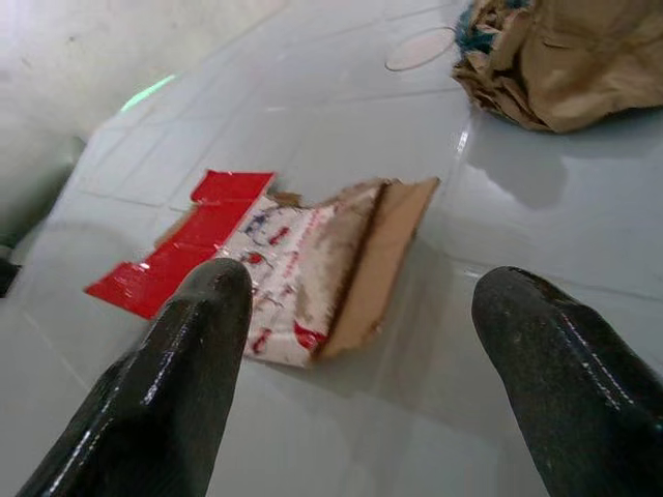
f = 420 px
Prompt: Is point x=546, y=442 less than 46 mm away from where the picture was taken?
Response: no

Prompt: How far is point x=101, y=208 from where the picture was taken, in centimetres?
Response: 36.3 cm

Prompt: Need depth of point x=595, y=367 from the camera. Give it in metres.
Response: 0.066 m

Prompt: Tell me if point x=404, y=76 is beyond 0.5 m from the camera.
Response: no

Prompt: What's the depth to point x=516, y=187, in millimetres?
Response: 149 mm

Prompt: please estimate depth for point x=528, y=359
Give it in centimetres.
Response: 7.8 cm

